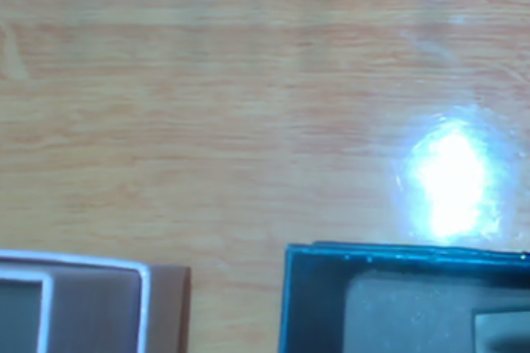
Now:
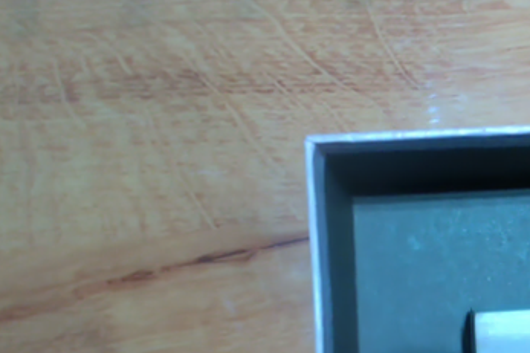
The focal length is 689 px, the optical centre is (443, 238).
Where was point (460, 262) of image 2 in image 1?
out of view
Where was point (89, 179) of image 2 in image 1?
out of view
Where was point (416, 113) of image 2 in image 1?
out of view
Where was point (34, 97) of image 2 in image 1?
out of view
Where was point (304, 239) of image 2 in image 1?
out of view
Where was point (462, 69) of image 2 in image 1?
out of view
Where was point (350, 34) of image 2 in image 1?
out of view
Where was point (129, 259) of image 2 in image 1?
out of view
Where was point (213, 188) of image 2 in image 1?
out of view
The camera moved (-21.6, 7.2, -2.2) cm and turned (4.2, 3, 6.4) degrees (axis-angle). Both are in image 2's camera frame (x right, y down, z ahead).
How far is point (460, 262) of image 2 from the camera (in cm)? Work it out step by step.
Same point in image 1: out of view, so can't triangulate
Depth ≈ 26.8 cm
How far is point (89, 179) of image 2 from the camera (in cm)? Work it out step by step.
Same point in image 1: out of view, so can't triangulate
Depth ≈ 27.7 cm
